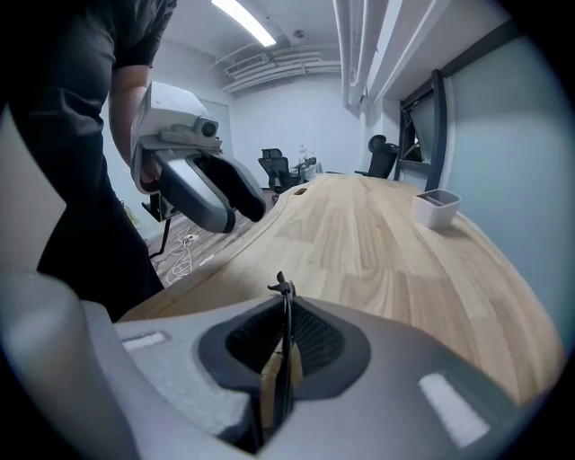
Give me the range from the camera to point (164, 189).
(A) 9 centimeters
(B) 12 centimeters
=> (A)
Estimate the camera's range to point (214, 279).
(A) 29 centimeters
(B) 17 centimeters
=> (B)
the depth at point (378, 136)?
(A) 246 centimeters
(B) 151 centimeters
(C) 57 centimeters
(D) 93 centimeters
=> (D)
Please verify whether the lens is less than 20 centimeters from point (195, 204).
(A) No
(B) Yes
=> (B)
